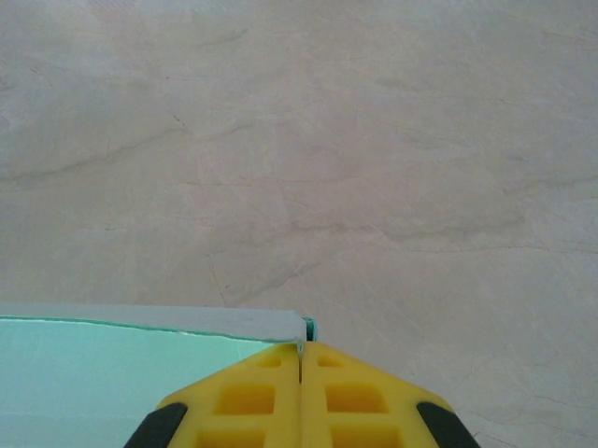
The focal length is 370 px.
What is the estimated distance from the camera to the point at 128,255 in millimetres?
254

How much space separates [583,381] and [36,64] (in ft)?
1.73

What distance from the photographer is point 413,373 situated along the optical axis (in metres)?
0.20

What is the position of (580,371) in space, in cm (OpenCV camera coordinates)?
(15.2, 7.8, 19.4)

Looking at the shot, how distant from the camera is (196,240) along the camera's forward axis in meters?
0.26

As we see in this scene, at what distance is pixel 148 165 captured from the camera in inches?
11.63

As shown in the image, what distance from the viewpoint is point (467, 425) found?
186 mm

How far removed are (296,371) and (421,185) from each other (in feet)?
0.71

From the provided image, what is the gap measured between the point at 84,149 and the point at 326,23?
0.27 m

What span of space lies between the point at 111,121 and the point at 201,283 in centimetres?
18.9

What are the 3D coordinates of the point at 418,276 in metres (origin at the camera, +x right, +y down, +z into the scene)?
(0.077, 0.032, 0.229)

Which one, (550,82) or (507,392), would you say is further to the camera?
(550,82)

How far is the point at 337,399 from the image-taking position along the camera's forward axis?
0.07 m

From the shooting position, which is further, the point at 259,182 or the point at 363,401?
the point at 259,182

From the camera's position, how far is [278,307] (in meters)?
0.23

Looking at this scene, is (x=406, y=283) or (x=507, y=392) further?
(x=406, y=283)

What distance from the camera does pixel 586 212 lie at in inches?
9.52

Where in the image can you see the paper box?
[111, 364]
